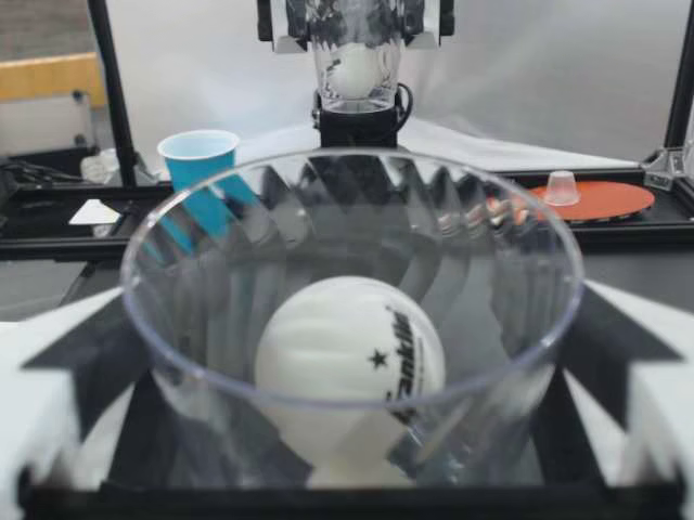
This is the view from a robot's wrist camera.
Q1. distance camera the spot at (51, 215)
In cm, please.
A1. The camera depth at the spot at (51, 215) is 92.5 centimetres.

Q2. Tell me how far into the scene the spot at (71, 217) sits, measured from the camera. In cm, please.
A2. The distance between the camera and the spot at (71, 217) comes out to 91.7 centimetres.

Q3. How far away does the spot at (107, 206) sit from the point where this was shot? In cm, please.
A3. Measured from the camera, the spot at (107, 206) is 94.6 centimetres away.

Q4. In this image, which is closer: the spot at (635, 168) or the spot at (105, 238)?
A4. For the spot at (635, 168) versus the spot at (105, 238), closer to the camera is the spot at (105, 238).

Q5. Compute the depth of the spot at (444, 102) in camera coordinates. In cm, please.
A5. The estimated depth of the spot at (444, 102) from the camera is 111.7 centimetres.

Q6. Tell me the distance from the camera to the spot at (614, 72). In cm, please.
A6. The distance between the camera and the spot at (614, 72) comes out to 99.7 centimetres.

